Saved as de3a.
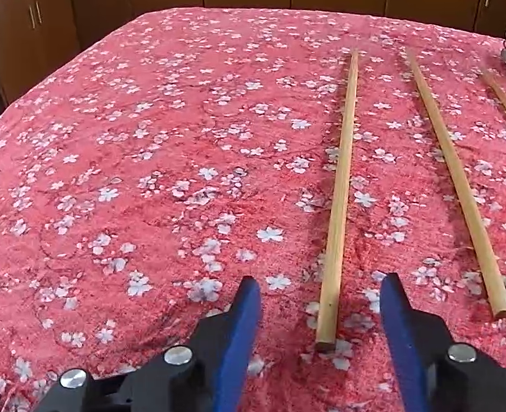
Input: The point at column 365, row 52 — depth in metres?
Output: It's 0.295 m away.
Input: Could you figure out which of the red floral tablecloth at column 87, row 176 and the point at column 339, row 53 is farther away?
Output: The point at column 339, row 53 lies farther out.
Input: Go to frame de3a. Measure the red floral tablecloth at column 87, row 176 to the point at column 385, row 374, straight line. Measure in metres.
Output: It's about 0.176 m.
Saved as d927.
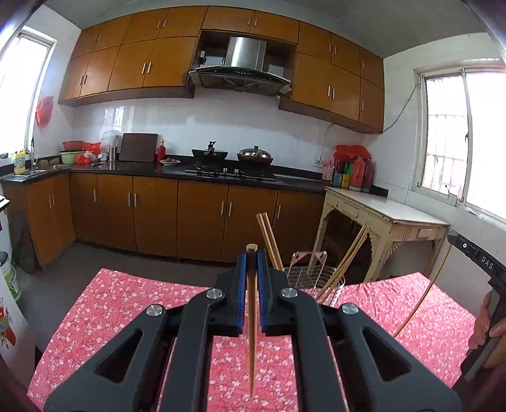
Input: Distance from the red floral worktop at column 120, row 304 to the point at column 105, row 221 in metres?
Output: My estimate is 1.389 m.
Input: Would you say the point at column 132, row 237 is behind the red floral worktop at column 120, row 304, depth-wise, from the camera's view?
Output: Yes
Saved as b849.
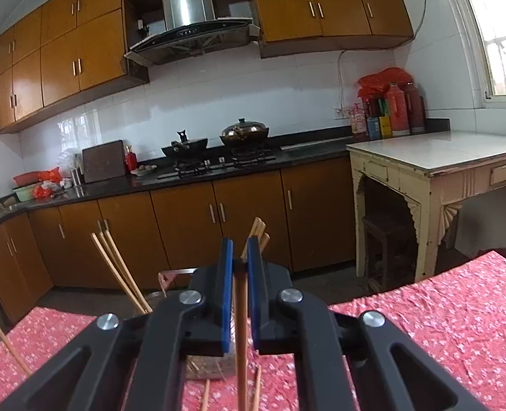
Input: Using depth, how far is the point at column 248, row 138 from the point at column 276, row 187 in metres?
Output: The distance is about 0.354 m.
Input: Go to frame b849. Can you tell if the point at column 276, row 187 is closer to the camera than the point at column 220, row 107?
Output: Yes
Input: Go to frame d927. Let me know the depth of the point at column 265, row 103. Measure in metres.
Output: About 1.782 m from the camera.
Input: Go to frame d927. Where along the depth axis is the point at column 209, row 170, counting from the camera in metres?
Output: Approximately 1.527 m.
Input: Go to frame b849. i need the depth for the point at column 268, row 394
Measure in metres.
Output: Roughly 0.310 m from the viewpoint.
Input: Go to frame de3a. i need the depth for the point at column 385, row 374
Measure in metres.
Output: Depth: 0.103 m.
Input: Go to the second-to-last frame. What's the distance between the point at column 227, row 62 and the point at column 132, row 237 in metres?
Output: Approximately 1.705 m.
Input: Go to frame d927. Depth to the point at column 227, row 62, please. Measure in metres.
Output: Depth: 1.346 m.
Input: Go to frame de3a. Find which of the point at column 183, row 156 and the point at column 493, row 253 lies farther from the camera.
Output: The farther one is the point at column 183, row 156.
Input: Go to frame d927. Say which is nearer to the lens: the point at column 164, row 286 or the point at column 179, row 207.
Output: Should be the point at column 164, row 286.
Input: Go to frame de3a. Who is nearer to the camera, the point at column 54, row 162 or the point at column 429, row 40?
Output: That's the point at column 54, row 162.
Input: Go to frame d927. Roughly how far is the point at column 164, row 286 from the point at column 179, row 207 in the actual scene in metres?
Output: approx 1.034 m
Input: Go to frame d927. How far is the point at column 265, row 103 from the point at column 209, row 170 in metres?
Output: ~0.922 m
